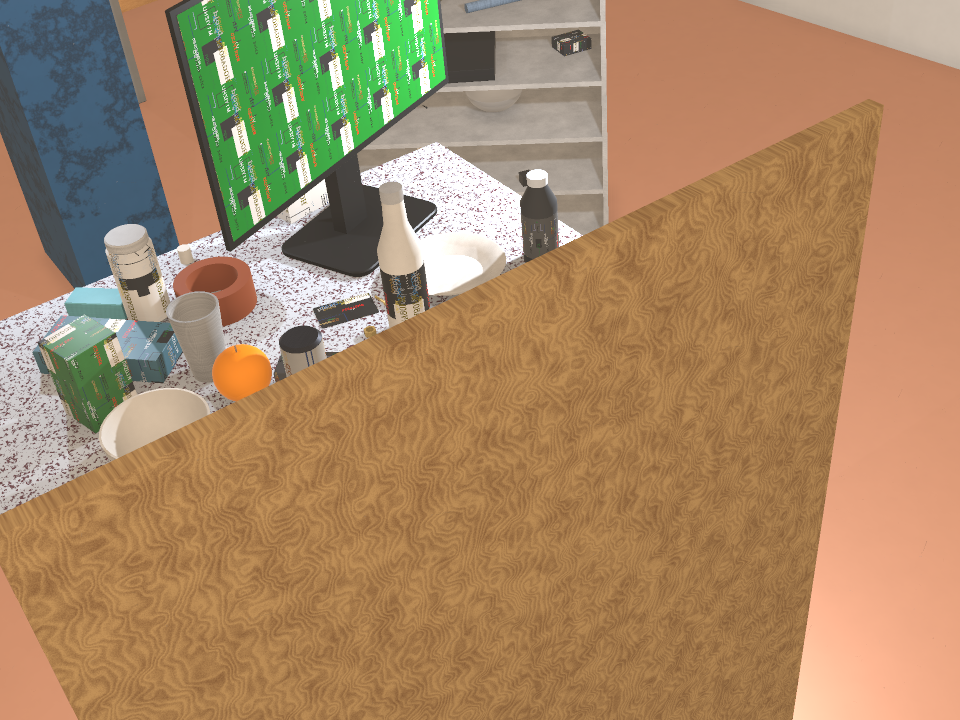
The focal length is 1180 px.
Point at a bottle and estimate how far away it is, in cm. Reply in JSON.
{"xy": [400, 259], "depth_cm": 153.9}
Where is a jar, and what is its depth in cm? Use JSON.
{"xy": [137, 273], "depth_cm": 164.4}
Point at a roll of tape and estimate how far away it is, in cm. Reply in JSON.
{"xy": [219, 280], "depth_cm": 175.3}
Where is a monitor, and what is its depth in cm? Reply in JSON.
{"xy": [305, 110], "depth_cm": 165.3}
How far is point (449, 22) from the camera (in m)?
2.974
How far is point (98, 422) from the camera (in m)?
1.527
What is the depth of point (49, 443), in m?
1.524
